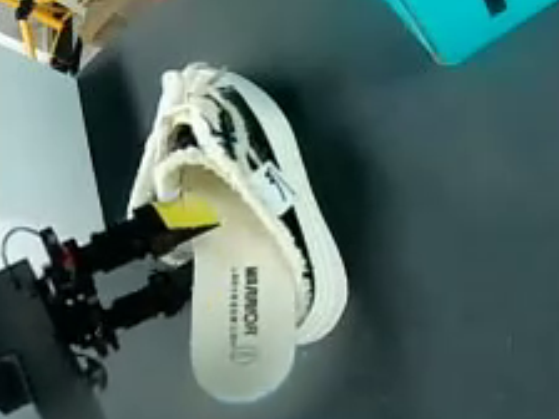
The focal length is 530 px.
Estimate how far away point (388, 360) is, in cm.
32.9
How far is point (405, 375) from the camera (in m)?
0.319
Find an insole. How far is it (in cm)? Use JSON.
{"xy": [243, 305], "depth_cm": 32.6}
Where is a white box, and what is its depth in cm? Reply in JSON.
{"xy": [3, 165], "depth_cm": 47.7}
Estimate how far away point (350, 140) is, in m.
0.375
